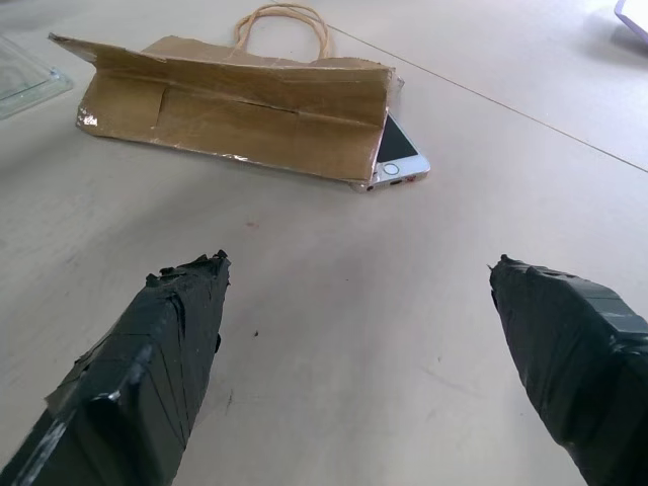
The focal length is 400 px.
So how far away from us is the white smartphone seen at [397, 155] in this picture? The depth is 26.1 cm.
Which one is deeper in the image, the spot at [17, 255] or the spot at [394, 408]? That would be the spot at [17, 255].
What is the depth value of the spot at [625, 280]? Around 20.6 cm.
Is the spot at [401, 162] more distant from the camera than 60 cm? no
How far does the spot at [275, 214] lie from the point of view of this shot? Around 23.2 cm.
